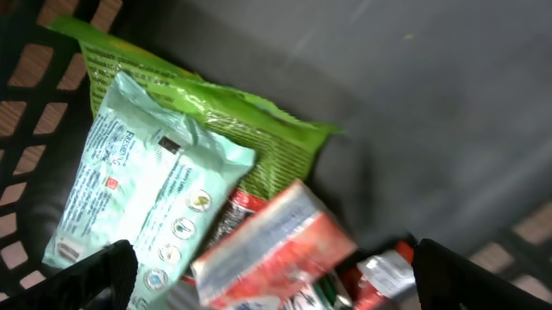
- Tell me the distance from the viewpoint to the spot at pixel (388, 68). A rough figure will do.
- 6 inches
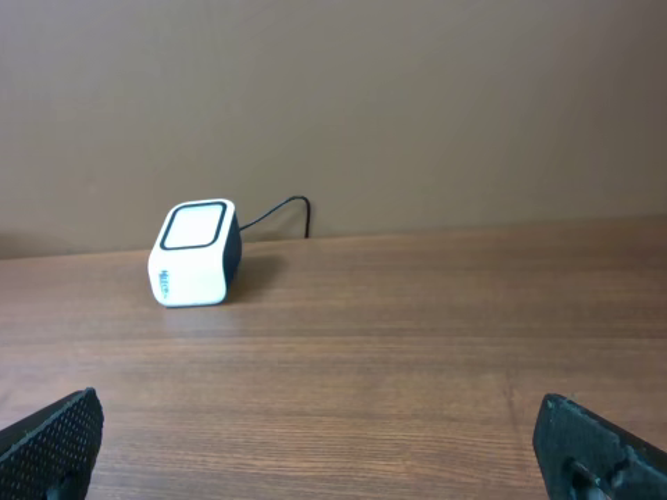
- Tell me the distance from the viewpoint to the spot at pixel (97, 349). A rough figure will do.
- 18 inches
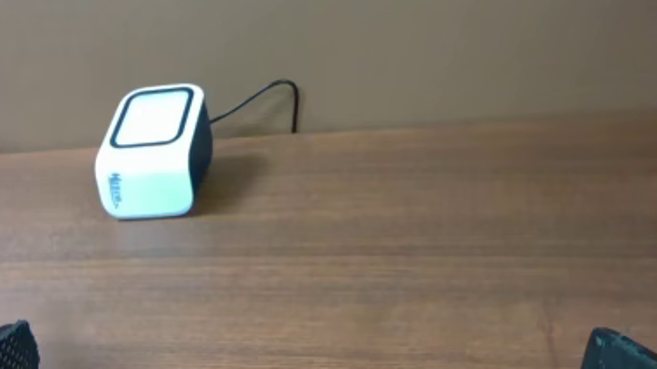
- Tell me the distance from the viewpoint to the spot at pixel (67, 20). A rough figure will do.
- 24 inches
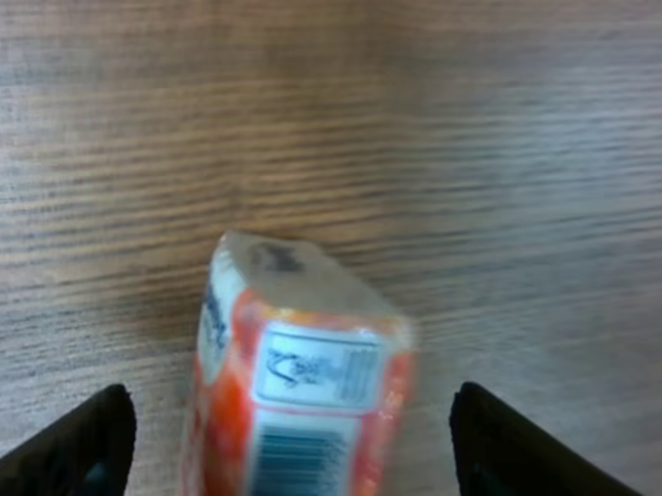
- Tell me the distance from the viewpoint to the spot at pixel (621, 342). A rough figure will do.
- 6 inches
